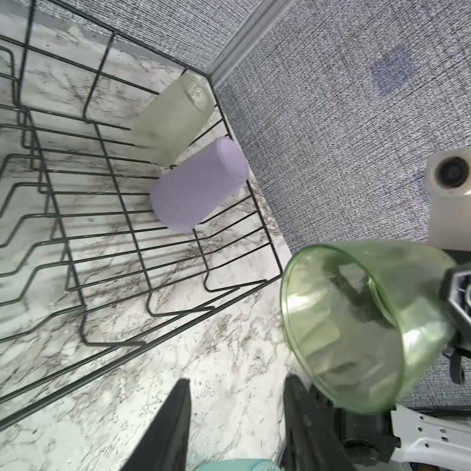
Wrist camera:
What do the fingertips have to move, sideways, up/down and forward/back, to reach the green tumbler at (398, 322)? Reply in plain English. Travel 7.2 centimetres to the right, 0.7 centimetres up and 2.6 centimetres forward.
